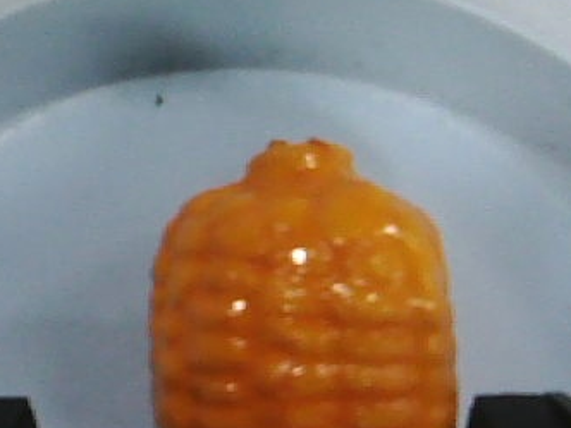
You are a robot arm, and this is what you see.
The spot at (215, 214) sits 11.1 cm from the camera.
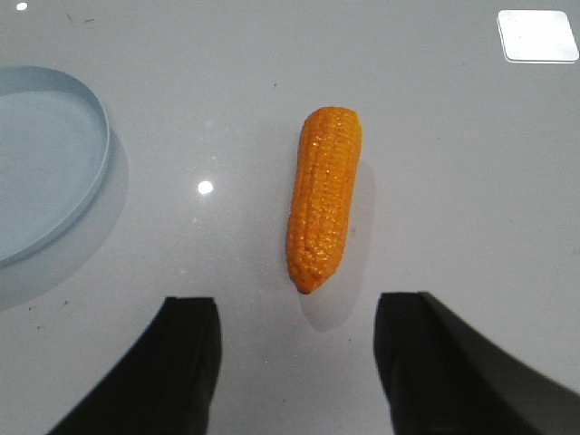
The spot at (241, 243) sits 31.3 cm from the camera.
